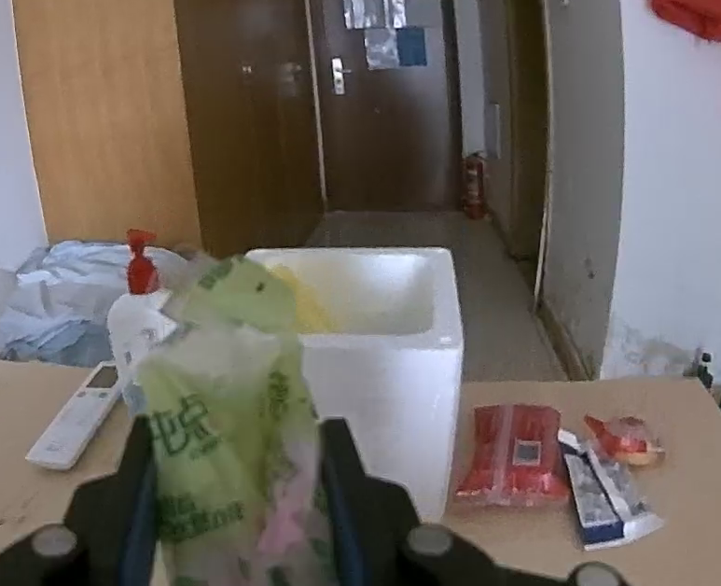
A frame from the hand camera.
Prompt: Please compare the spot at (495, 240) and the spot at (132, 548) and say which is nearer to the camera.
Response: spot at (132, 548)

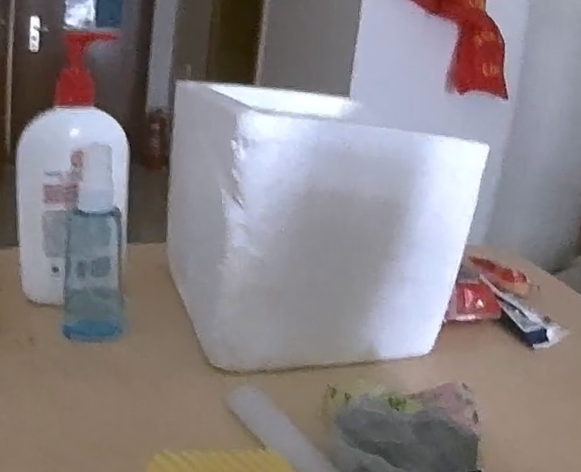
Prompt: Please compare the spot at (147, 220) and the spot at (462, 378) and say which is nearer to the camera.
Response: spot at (462, 378)

